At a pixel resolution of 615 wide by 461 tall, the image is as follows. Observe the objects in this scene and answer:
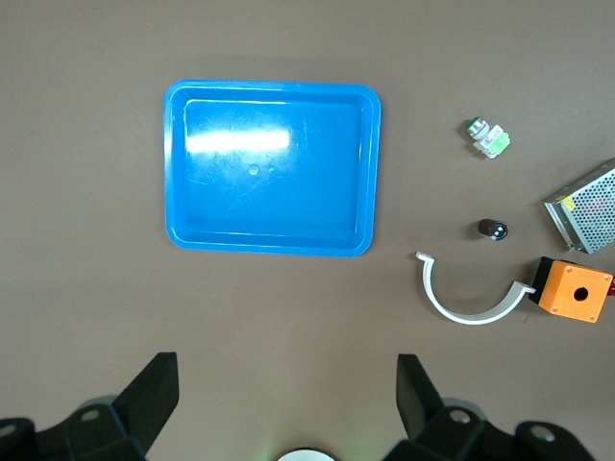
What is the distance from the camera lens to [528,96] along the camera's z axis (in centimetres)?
57.0

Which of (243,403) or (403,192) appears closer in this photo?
(403,192)

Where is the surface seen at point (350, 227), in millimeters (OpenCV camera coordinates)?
(65, -12, 613)

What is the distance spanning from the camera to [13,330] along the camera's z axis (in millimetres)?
669

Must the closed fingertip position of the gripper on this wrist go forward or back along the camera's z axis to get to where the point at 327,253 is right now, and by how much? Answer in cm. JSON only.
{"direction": "forward", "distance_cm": 43.0}

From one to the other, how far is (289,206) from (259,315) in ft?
0.648

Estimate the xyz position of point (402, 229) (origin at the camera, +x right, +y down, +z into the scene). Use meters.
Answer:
(0.151, -0.009, 0.613)

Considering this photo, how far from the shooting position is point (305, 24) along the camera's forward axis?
0.564 meters

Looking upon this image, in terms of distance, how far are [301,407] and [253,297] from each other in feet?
0.734

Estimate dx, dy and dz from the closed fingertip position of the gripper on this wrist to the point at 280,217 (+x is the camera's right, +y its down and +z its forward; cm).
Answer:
(-4.0, -9.0, 45.1)

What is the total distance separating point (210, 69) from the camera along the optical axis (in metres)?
0.582

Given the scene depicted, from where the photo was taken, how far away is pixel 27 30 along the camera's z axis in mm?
582

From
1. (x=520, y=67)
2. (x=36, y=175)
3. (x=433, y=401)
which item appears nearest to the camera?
(x=433, y=401)

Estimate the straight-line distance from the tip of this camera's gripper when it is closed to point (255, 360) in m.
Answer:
0.529

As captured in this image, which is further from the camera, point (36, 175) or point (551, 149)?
point (36, 175)

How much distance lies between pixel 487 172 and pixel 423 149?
11.0 centimetres

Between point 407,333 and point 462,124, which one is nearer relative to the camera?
point 462,124

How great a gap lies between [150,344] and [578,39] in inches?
33.49

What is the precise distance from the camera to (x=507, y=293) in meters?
0.623

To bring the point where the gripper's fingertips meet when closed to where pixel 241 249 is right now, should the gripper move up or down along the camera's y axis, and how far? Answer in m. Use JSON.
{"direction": "up", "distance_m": 0.039}

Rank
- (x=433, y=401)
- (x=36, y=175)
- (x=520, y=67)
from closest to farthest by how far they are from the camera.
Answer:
1. (x=433, y=401)
2. (x=520, y=67)
3. (x=36, y=175)

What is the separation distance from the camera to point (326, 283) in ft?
2.073

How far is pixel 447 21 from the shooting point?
0.556 meters

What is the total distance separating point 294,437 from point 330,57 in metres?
0.660

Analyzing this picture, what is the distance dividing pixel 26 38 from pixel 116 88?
15.7cm

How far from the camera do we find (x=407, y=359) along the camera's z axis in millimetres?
143

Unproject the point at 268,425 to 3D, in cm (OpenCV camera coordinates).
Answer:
(-7.7, 35.2, 68.1)
